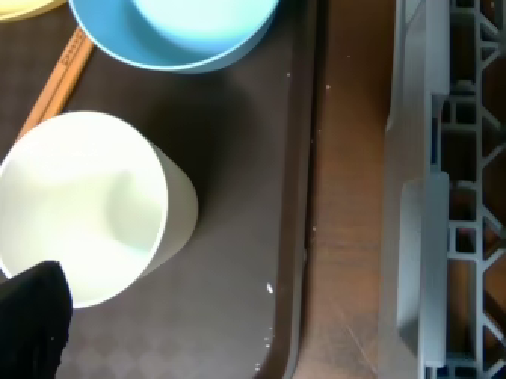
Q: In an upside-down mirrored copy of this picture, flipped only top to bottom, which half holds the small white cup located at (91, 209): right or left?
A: Left
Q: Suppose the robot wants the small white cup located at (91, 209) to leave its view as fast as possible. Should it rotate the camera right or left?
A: Right
